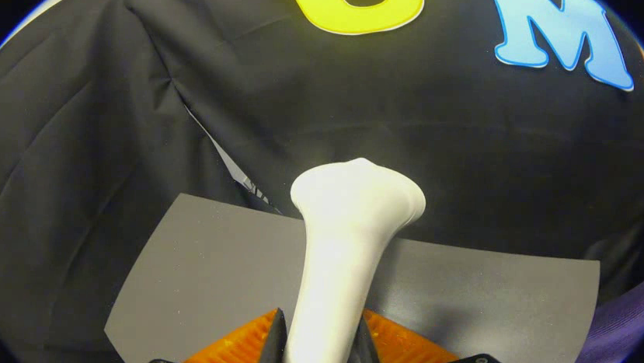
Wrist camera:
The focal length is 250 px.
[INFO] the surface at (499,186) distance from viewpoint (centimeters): 57
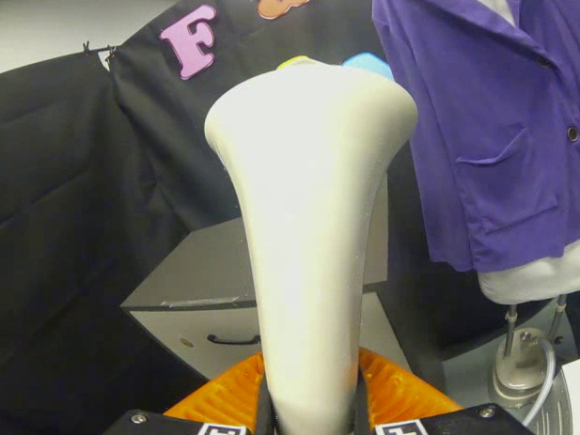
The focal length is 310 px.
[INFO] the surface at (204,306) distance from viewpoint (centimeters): 43
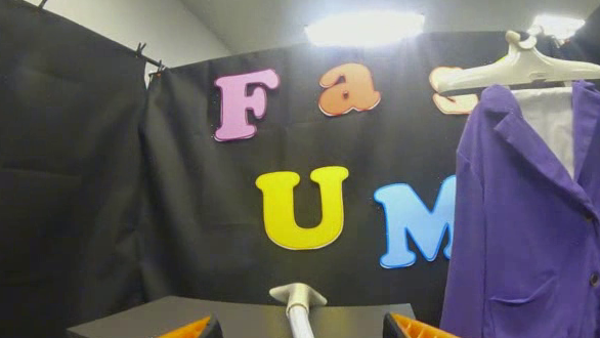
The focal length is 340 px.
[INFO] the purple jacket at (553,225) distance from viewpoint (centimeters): 41
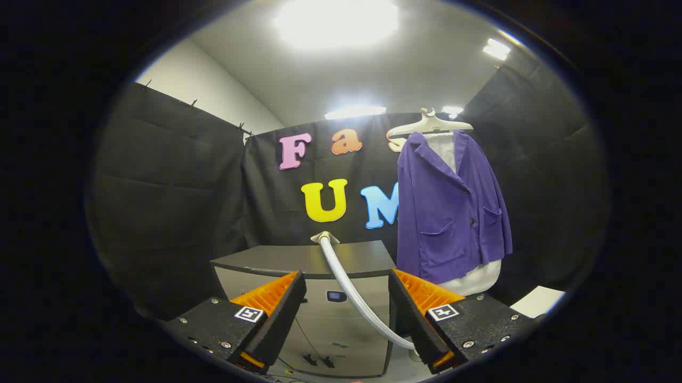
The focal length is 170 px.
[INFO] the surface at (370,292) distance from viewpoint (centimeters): 31
